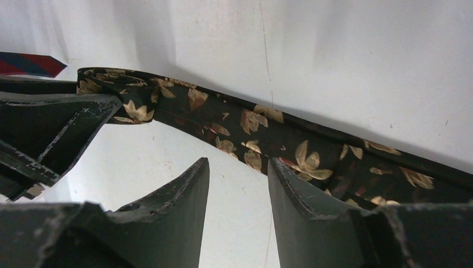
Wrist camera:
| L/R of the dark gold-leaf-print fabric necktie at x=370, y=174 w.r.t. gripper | right |
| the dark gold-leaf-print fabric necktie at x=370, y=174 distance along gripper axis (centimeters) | 0.7 |
